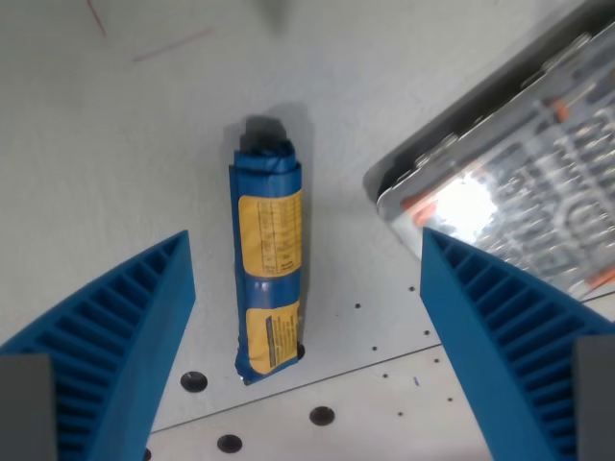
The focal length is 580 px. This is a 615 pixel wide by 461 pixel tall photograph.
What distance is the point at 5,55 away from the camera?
0.973 ft

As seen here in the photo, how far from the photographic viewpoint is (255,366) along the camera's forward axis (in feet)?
1.161

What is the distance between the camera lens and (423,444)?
1.403 feet

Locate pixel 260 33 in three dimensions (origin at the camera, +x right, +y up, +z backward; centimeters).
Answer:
(-2.5, 10.3, -29.6)

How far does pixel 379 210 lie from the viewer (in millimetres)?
327

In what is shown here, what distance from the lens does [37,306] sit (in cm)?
36.4

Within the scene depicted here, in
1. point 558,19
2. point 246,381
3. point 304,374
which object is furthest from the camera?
point 304,374

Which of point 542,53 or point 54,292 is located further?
point 54,292

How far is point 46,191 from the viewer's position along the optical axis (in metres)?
0.330

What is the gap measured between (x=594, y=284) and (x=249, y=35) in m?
0.243

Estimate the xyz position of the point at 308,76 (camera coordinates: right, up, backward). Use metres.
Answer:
(-0.001, 0.084, -0.306)

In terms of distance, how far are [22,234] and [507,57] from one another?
288mm

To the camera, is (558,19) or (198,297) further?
(198,297)

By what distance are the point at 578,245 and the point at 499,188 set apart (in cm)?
6.2

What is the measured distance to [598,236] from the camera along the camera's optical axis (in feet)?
1.090

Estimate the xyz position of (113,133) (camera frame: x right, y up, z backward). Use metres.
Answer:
(-0.106, 0.056, -0.316)

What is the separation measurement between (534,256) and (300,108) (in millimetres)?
158

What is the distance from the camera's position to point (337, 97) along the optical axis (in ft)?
1.022

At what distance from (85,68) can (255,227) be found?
0.119m

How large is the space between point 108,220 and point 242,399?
0.509 ft

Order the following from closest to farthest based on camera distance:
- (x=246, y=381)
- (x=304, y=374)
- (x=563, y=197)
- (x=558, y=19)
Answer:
(x=558, y=19) < (x=563, y=197) < (x=246, y=381) < (x=304, y=374)

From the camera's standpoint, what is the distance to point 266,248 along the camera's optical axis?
318 mm
